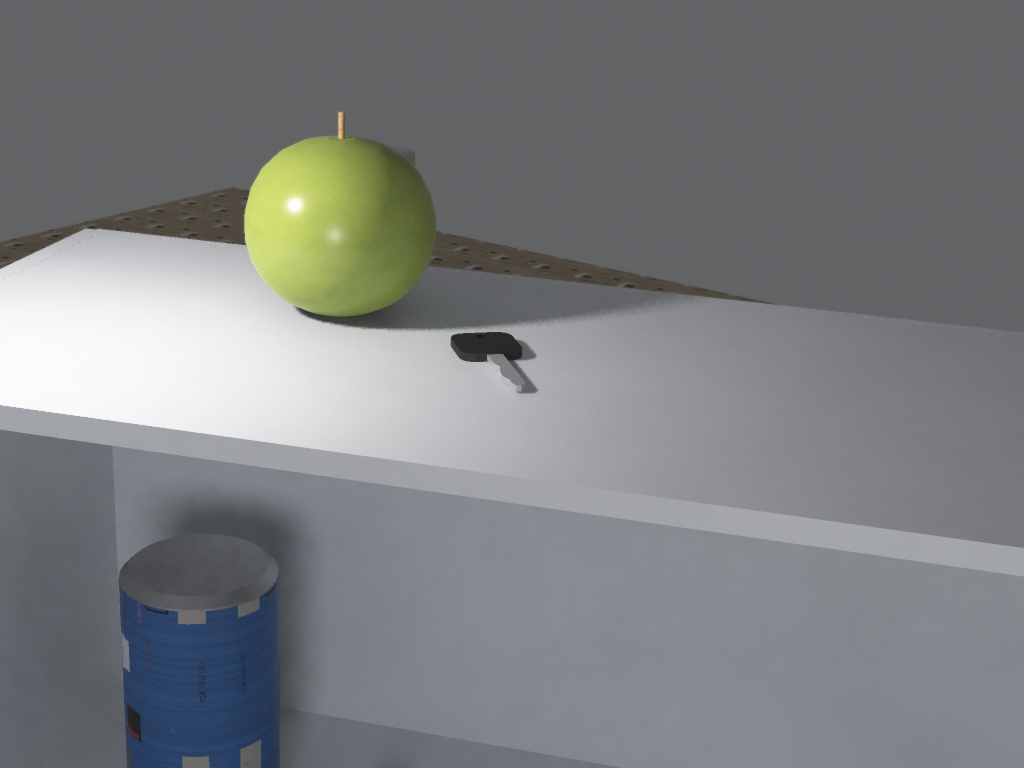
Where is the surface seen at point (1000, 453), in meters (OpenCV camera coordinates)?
(0.160, 0.023, 0.512)

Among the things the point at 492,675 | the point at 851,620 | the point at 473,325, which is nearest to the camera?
the point at 473,325

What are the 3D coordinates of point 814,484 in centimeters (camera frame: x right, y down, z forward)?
(9.3, 3.1, 48.1)

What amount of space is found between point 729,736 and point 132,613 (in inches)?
10.98

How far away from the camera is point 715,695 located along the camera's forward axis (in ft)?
2.368

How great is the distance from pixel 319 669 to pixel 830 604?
25.1cm

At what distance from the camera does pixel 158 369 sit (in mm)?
551

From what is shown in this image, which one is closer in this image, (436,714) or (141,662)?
(141,662)

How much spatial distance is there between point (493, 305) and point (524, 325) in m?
0.028

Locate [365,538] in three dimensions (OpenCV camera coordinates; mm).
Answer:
(-69, 73, 739)

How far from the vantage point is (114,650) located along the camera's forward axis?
787mm

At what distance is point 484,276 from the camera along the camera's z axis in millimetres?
680

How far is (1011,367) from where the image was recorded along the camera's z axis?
59.6cm

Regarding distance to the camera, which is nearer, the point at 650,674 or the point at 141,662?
the point at 141,662

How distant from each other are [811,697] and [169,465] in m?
0.320

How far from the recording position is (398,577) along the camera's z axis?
742 millimetres

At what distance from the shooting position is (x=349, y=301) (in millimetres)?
594

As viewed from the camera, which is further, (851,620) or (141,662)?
(851,620)

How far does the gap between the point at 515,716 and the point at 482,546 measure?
0.089 metres

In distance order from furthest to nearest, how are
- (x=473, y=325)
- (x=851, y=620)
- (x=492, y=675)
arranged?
1. (x=492, y=675)
2. (x=851, y=620)
3. (x=473, y=325)

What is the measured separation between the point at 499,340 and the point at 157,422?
0.141m

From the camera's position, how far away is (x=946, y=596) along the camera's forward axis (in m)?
0.679

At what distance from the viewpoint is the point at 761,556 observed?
69.4 centimetres
